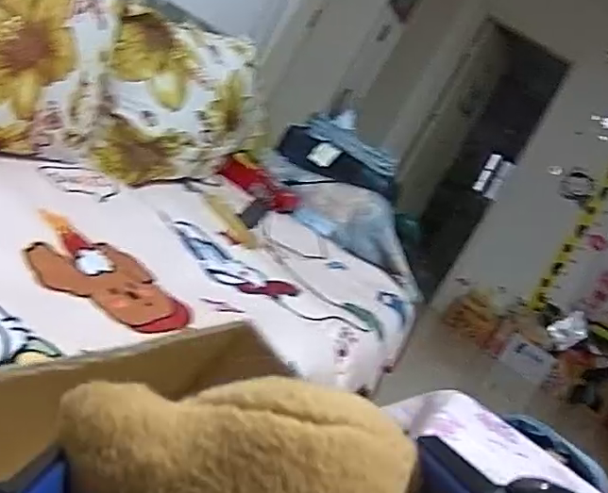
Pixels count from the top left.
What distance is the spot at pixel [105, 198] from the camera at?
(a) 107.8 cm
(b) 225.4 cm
a
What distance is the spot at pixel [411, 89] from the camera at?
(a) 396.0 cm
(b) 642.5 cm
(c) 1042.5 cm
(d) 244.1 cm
a
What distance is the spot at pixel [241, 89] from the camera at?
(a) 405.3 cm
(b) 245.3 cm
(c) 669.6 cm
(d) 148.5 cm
d
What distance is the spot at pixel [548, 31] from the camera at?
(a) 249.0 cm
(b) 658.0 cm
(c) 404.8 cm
c
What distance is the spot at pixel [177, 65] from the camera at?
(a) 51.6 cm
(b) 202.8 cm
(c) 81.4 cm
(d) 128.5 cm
d
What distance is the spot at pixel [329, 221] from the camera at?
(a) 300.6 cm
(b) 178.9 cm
b
